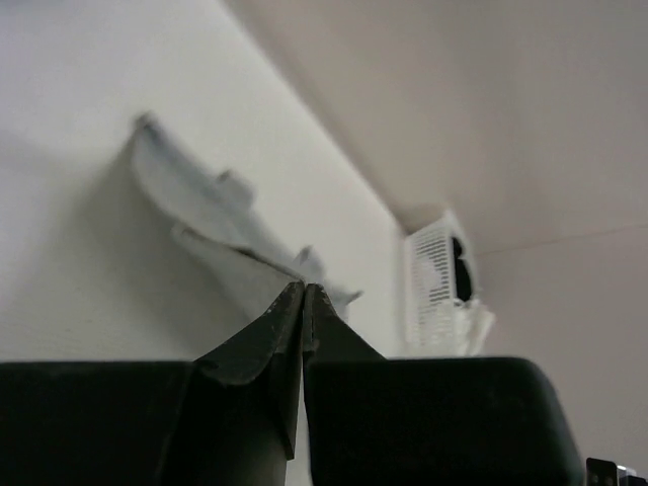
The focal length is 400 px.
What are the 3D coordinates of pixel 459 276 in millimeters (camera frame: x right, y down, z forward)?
(328, 65, 906)

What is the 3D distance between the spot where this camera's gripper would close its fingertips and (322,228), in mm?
438

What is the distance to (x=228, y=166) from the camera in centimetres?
43.6

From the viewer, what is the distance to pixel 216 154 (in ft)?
1.386

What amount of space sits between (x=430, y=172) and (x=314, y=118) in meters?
0.266

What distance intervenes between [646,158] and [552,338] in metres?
0.390

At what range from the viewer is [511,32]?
510 millimetres

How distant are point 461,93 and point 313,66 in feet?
0.752

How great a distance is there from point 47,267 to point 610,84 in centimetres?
71.5

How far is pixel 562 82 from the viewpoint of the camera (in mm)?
564

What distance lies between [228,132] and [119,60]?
13.2 cm

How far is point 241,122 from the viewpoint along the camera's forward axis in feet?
1.553

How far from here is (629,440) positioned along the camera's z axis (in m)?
0.698

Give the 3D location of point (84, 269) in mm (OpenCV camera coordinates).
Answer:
(-167, 15, 282)

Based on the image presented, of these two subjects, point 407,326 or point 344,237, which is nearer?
point 344,237

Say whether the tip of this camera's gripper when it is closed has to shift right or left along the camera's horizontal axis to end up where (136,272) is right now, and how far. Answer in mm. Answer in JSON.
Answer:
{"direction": "left", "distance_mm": 140}

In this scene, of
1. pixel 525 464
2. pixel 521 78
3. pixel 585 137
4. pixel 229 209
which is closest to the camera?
pixel 525 464

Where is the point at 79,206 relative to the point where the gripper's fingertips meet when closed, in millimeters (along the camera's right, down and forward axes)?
(-169, -48, 138)

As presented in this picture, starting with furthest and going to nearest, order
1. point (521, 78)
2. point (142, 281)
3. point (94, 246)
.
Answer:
point (521, 78) > point (142, 281) > point (94, 246)

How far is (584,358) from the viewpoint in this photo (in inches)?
31.07

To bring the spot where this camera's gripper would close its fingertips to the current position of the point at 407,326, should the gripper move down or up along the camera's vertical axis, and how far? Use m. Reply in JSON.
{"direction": "down", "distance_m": 0.141}

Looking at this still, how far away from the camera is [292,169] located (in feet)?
1.798

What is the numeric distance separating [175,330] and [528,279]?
2.786 ft

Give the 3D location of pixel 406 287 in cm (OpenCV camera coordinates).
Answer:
(19.1, 8.1, 83.8)

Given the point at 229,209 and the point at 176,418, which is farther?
the point at 229,209

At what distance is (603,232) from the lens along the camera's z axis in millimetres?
863

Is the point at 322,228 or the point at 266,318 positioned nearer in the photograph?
the point at 266,318
